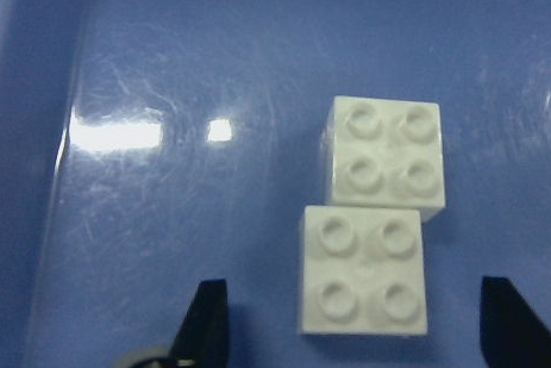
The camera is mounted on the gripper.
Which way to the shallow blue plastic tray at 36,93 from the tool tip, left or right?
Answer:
Pretty sure it's left.
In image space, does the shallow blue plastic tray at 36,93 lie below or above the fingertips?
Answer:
The shallow blue plastic tray at 36,93 appears above the fingertips in the picture.
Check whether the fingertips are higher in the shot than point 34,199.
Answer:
No.
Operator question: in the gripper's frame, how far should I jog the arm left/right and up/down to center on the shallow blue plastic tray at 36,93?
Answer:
Move 3.7 inches to the left and 2.4 inches up.
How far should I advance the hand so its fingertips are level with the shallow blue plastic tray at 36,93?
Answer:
0.4 inches ahead.
